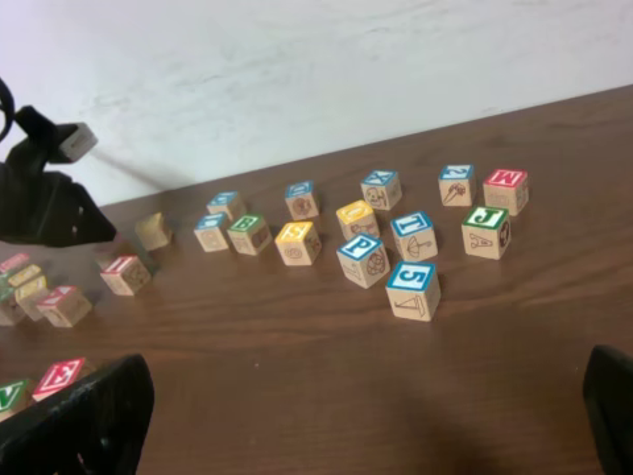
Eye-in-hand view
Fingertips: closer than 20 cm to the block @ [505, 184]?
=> no
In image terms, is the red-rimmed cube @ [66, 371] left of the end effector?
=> yes
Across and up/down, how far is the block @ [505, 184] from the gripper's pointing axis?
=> right: 12.7 cm; down: 4.5 cm
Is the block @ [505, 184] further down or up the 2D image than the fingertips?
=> up
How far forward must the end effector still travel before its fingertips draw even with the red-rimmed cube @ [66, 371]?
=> 17.6 cm
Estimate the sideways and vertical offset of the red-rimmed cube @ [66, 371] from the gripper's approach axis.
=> left: 22.3 cm; down: 15.6 cm
